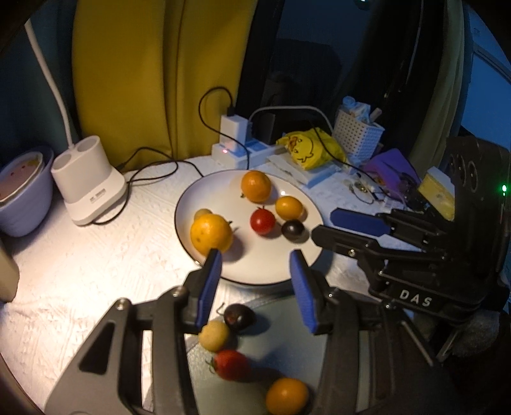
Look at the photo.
If the dark fruit @ (238, 316) and the dark plum were towed in a line straight toward the camera, would the dark plum be in front?
=> no
Sharing only one half of the picture, right or left, which half would mostly leave out the white basket @ (358, 134)?
=> left
If the robot kept only the left half of the image, would the part of the white basket @ (358, 134) still be visible?
=> no
